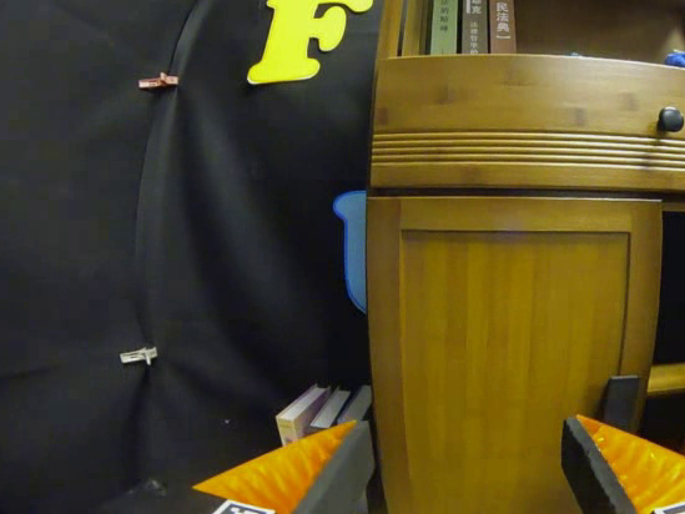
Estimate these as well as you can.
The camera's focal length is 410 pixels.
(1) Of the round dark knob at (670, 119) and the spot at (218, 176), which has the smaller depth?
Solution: The round dark knob at (670, 119)
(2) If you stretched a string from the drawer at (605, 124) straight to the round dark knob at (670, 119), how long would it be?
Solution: 64 millimeters
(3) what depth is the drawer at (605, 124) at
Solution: 284 millimeters
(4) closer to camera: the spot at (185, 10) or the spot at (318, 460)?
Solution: The spot at (318, 460)
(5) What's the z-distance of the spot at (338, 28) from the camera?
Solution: 782 millimeters
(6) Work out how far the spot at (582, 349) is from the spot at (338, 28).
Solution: 874 millimeters
